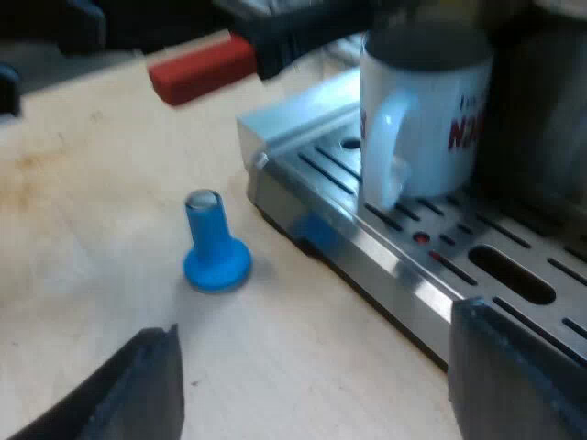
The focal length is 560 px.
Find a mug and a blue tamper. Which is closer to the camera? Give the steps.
Mug: pixel (425, 71), depth ≈ 33.3 cm
Blue tamper: pixel (216, 265), depth ≈ 40.1 cm
Depths: 33.3 < 40.1
Closer to the camera: mug
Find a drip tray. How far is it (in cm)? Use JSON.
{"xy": [426, 254], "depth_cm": 34.3}
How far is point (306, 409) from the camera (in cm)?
33.3
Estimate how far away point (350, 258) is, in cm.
36.9
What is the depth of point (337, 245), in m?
0.38
